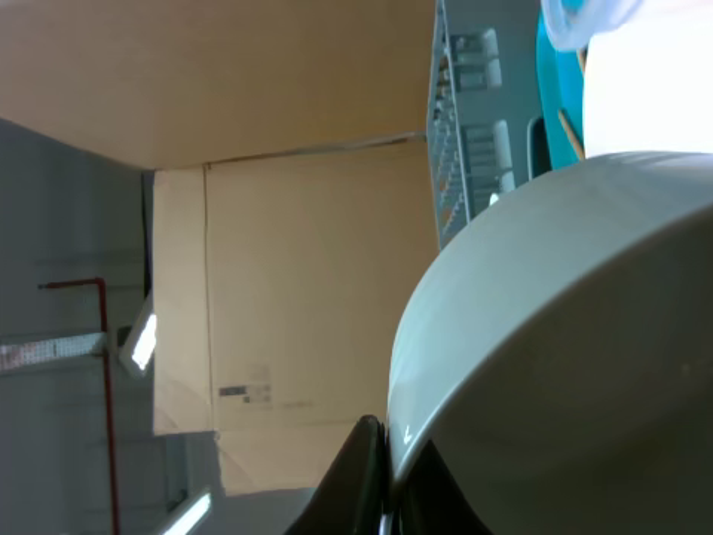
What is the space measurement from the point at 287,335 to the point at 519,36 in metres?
0.91

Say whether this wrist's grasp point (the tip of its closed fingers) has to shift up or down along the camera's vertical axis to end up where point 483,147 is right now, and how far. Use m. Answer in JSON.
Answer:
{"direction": "up", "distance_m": 0.154}

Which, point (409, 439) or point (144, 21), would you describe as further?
point (144, 21)

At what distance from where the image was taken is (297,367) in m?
1.21

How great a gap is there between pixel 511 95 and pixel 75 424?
12.975ft

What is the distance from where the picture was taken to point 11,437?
3.47 m

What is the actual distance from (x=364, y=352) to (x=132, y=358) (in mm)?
2864

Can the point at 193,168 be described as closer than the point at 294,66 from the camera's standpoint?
No

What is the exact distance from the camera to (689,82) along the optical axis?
237mm

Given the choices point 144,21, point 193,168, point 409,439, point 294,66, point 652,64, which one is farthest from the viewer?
point 193,168

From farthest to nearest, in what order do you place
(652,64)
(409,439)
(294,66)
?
(294,66) > (652,64) > (409,439)

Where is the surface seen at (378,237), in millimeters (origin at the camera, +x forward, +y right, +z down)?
(1179, 55, -74)

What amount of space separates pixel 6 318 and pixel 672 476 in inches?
164.83

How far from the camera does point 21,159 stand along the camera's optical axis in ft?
11.31

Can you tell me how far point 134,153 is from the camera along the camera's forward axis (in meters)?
1.08

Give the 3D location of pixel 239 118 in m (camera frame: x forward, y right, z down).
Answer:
(0.917, -0.216, -0.280)

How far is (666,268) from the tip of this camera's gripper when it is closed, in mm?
85

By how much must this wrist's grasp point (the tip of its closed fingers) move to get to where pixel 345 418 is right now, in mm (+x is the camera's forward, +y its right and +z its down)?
(1096, -31, 336)

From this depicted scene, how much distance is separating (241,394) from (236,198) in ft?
1.61

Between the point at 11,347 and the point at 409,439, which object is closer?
the point at 409,439

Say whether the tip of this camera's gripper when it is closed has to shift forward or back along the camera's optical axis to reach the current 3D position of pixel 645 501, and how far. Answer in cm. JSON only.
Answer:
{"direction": "forward", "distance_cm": 3.4}

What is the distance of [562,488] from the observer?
0.450 ft

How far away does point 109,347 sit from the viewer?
351.0 centimetres

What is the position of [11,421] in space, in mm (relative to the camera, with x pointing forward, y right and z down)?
(3474, -2380, 1063)

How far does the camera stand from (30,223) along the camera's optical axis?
11.358ft

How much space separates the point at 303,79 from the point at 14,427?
3814 millimetres

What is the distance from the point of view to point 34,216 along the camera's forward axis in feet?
11.36
